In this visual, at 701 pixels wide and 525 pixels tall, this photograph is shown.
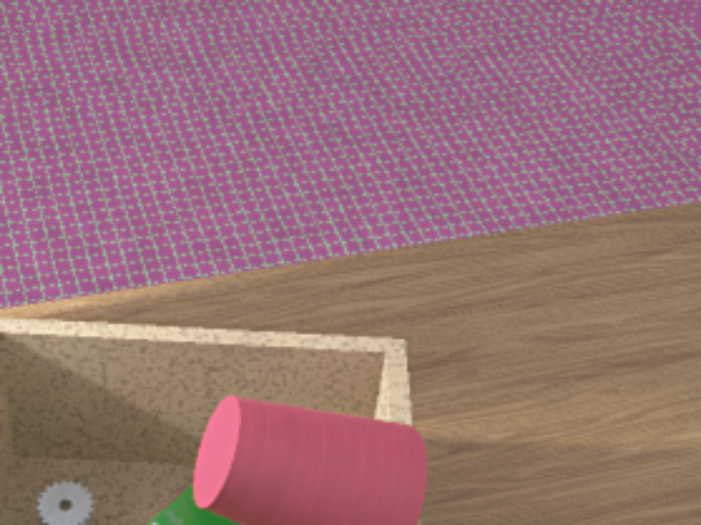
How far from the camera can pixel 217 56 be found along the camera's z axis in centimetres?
267.0

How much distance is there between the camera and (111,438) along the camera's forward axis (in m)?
0.817

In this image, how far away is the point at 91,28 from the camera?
2.705 meters

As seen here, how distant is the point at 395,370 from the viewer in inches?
29.90
